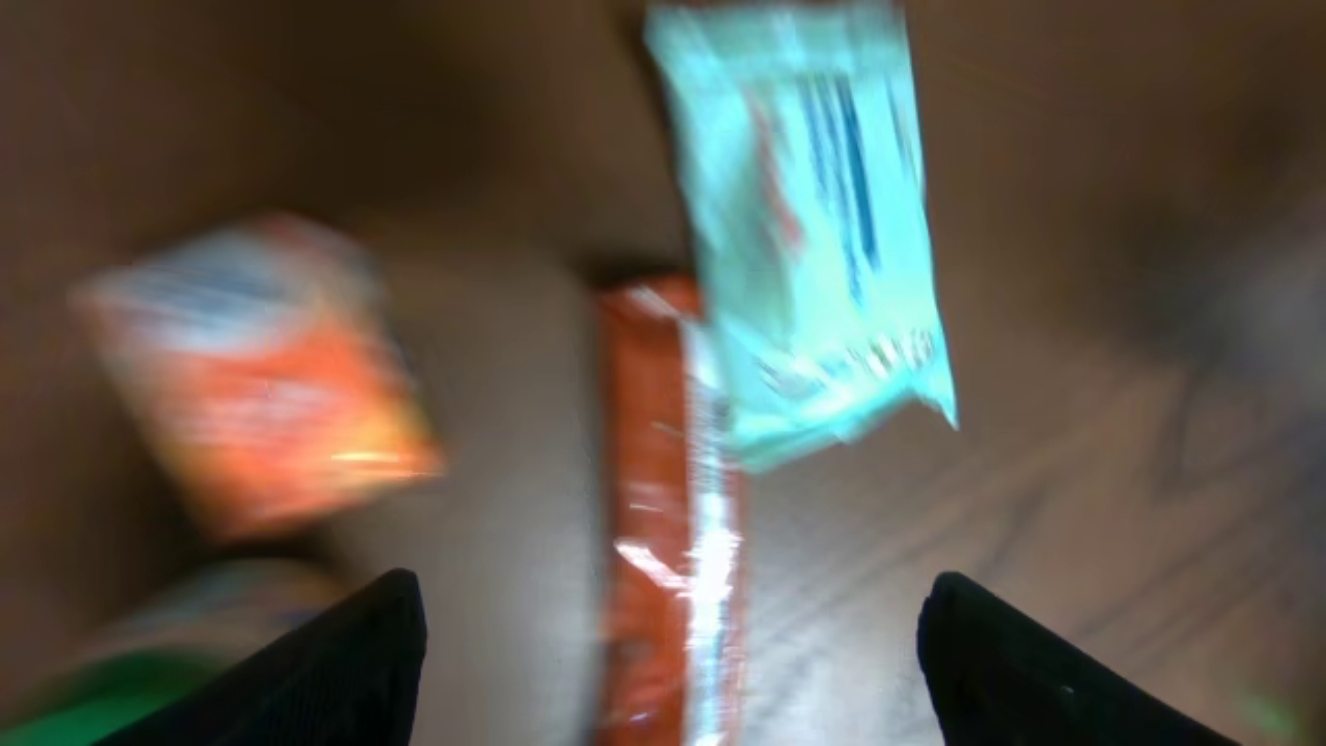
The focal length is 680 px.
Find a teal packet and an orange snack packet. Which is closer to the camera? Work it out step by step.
Teal packet: at (784, 73), depth ≈ 19.6 cm
Orange snack packet: at (245, 349), depth ≈ 17.5 cm
Comparison: 17.5 < 19.6
Answer: orange snack packet
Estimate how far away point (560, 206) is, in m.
0.215
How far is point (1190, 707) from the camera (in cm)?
27.6
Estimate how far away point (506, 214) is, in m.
0.213
